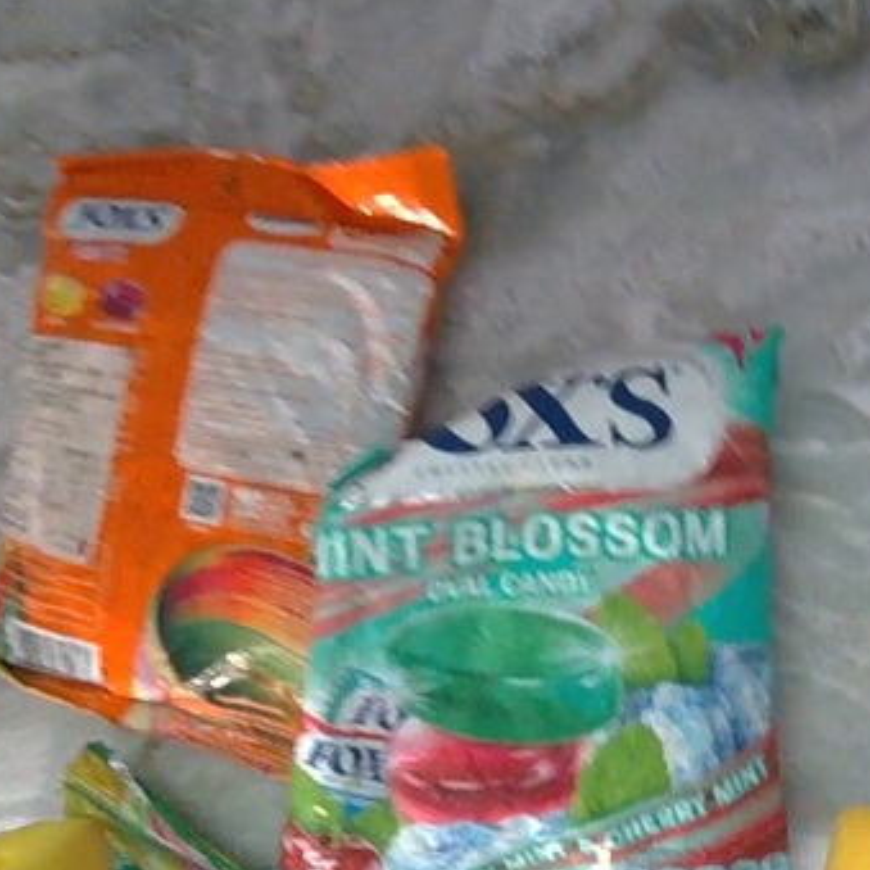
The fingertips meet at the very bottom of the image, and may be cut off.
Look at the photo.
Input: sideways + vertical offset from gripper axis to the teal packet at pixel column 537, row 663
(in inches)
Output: 0.6 right and 2.3 down
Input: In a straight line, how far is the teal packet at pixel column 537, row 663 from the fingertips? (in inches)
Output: 5.0
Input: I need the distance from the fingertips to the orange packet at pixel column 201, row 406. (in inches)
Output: 7.5
